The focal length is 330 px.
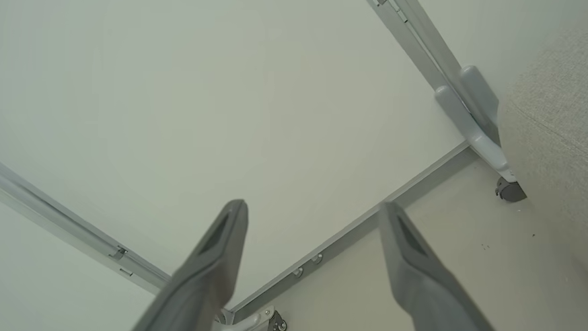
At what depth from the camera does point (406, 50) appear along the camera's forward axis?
2.391 feet

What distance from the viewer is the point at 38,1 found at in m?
0.704

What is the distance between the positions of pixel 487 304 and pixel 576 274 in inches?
5.81

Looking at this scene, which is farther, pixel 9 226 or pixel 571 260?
pixel 9 226

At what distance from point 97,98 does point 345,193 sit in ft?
2.165

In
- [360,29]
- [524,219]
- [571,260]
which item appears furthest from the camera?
[360,29]

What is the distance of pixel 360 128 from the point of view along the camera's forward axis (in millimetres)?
810

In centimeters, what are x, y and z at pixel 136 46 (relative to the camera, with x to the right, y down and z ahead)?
(-34.7, -26.1, 74.2)

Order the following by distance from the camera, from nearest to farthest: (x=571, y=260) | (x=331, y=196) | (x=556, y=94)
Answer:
(x=556, y=94)
(x=571, y=260)
(x=331, y=196)

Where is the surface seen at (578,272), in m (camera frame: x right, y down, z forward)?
(0.455, 0.171, 0.497)

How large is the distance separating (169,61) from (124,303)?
0.622 meters

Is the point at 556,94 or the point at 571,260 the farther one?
the point at 571,260

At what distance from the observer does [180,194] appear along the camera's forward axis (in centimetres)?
90.9

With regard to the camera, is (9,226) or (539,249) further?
(9,226)

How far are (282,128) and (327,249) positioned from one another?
1.527 ft

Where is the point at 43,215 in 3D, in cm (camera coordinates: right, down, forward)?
(-66.0, 13.2, 86.0)

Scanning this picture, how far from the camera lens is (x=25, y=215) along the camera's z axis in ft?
2.669

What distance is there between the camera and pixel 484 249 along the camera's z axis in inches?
25.63

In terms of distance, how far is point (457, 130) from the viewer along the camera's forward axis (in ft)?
2.633

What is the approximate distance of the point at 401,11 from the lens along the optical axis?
69.8cm

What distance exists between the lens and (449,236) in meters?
0.742

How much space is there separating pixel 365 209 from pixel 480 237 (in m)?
0.303

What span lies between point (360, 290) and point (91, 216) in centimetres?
78.7
